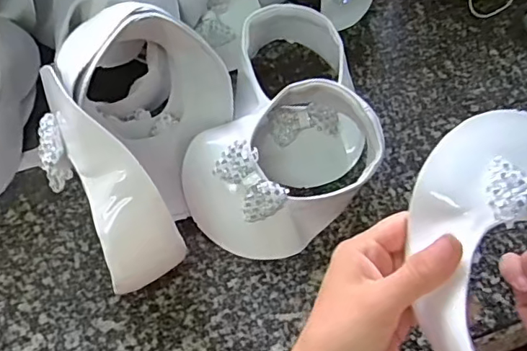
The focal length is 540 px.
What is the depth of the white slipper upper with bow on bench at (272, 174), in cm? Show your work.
Opposite edges: (195, 222), (380, 121)
Actual span ≈ 15.5 cm
Apparent span = sqrt((380 - 195)^2 + (222 - 121)^2) = 211 px
Depth = focal length * actual span / apparent span = 540 * 15.5 / 211 = 39.7 cm
